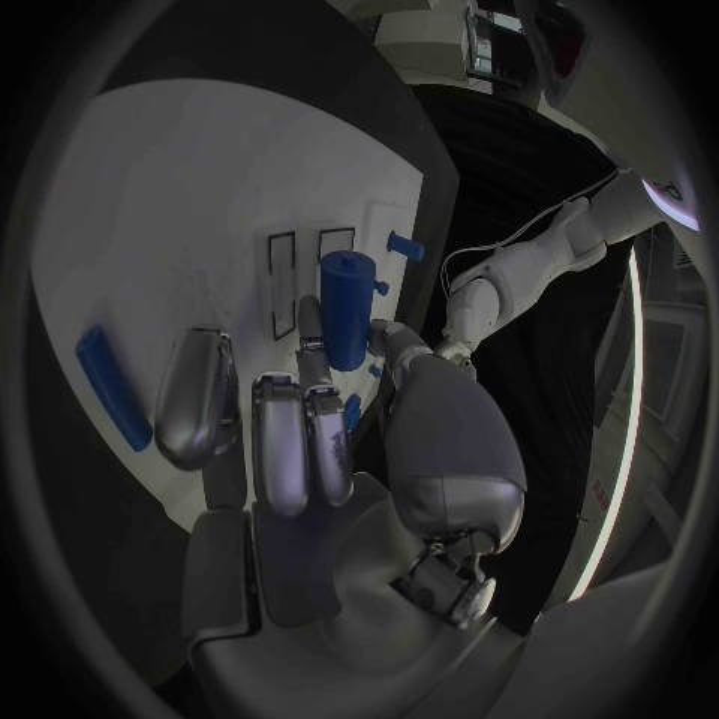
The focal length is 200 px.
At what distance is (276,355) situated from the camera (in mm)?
151

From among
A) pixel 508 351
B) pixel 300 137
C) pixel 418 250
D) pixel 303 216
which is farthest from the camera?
pixel 508 351

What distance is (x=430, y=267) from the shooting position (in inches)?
19.64

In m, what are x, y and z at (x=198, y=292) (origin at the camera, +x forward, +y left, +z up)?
(0.083, 0.080, 0.027)

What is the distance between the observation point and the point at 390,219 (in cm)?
21.2

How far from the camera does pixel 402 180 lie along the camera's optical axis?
211 millimetres

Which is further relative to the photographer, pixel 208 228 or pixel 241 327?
pixel 241 327

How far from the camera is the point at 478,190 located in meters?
0.916

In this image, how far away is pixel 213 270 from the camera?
86 millimetres

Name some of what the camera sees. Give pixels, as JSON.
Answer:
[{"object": "blue bar", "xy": [114, 387]}, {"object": "cylinder", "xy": [346, 307]}, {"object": "board", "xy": [180, 196]}]

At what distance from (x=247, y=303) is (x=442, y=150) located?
1.402ft

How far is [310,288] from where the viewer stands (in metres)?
0.137

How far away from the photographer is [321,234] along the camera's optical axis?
0.393 ft

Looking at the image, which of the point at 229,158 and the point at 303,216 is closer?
the point at 229,158

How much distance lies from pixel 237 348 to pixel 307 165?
106mm

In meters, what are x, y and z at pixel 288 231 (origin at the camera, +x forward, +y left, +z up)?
(0.106, 0.038, 0.060)

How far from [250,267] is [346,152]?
0.343 feet

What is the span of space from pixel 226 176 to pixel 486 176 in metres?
1.403
